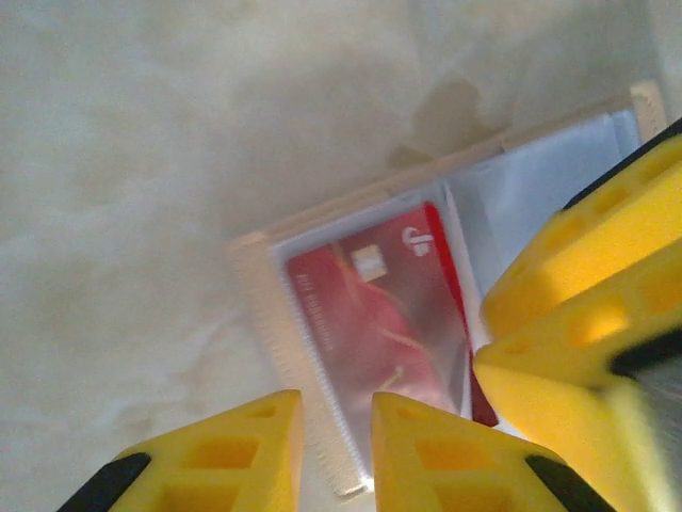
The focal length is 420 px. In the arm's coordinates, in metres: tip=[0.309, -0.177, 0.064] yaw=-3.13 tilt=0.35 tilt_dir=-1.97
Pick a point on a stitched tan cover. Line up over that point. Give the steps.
Stitched tan cover: pixel (257, 269)
Going straight down, the gripper lands at: (314, 336)
Gap right in the picture: about -0.020 m
Gap up in the picture: about 0.024 m
Picture right, in the arm's axes = (cos(yaw), sin(yaw)) = (cos(-3.13), sin(-3.13)) = (-1.000, -0.012)
Picture up, in the arm's axes = (-sin(yaw), cos(yaw)) = (0.012, -1.000)
Move = gap right * picture right + gap up * picture up = -0.020 * (-1.000, -0.012) + 0.024 * (0.012, -1.000) = (0.020, -0.024) m
Target = tip + move = (0.309, -0.177) + (0.020, -0.024) = (0.329, -0.201) m
Distance to move = sqrt(0.020^2 + (-0.024)^2) = 0.031 m
Lined up to begin with (within 0.02 m)? 0.031 >= 0.02, so no
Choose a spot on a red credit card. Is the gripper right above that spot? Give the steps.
Red credit card: pixel (377, 290)
Going straight down, the gripper lands at: (314, 336)
Gap right in the picture: about 0.022 m
Gap up in the picture: about 0.017 m
Picture right, in the arm's axes = (cos(yaw), sin(yaw)) = (cos(-3.13), sin(-3.13)) = (-1.000, -0.012)
Picture up, in the arm's axes = (-sin(yaw), cos(yaw)) = (0.012, -1.000)
Move = gap right * picture right + gap up * picture up = 0.022 * (-1.000, -0.012) + 0.017 * (0.012, -1.000) = (-0.022, -0.017) m
Target = tip + move = (0.309, -0.177) + (-0.022, -0.017) = (0.287, -0.194) m
Distance to move = sqrt((-0.022)^2 + (-0.017)^2) = 0.028 m
Lined up (within 0.02 m)? 0.028 >= 0.02, so no
